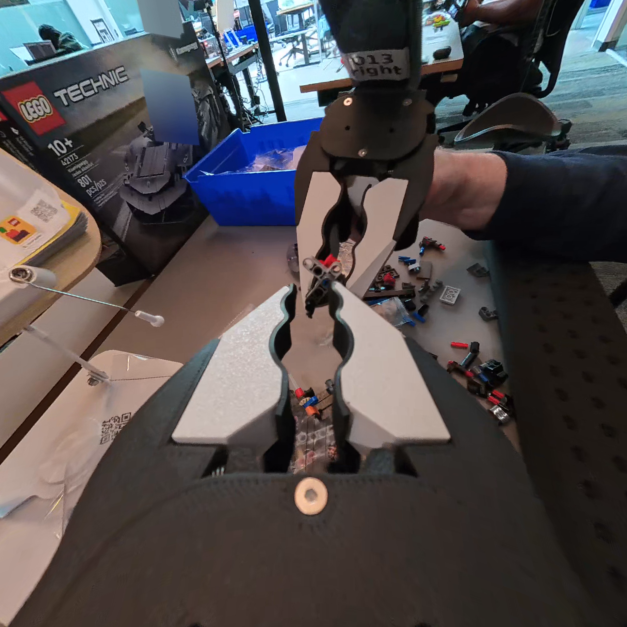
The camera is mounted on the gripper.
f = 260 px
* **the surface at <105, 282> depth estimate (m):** 0.47
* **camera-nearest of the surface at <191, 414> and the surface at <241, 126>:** surface at <191, 414>
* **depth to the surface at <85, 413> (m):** 0.30
